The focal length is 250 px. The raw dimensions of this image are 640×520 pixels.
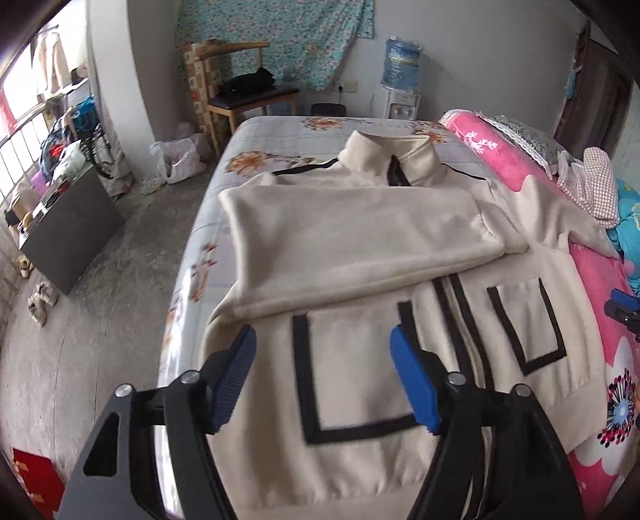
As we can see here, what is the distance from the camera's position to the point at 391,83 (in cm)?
128.1

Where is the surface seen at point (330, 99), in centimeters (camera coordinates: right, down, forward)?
(7.6, -125.6, 150.9)

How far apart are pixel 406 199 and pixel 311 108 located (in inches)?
56.52

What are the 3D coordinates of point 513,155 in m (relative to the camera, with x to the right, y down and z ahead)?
(0.493, -0.290, 0.433)

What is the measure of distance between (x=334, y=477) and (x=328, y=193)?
12.62 inches

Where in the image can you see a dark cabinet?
(72, 232)

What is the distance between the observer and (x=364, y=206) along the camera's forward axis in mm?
306

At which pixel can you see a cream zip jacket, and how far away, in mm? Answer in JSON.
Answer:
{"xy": [360, 380], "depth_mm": 196}

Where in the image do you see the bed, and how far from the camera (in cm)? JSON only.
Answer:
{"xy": [279, 132], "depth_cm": 49.9}

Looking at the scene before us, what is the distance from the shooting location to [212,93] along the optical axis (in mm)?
991

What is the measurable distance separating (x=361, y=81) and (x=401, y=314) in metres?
1.87

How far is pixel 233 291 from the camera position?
228 mm

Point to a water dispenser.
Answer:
(400, 81)

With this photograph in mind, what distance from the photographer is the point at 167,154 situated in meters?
1.11

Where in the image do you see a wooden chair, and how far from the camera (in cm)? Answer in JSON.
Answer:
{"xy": [249, 99], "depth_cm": 90.7}

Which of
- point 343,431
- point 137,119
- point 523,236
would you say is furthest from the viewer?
point 137,119

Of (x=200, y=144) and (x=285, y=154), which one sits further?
(x=200, y=144)

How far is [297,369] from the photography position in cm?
20.5

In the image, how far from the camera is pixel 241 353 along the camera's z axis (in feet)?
0.31

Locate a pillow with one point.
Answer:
[524, 135]

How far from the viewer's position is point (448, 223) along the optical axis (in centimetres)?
30.4

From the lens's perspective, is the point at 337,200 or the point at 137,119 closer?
the point at 337,200

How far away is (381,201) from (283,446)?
0.30 meters
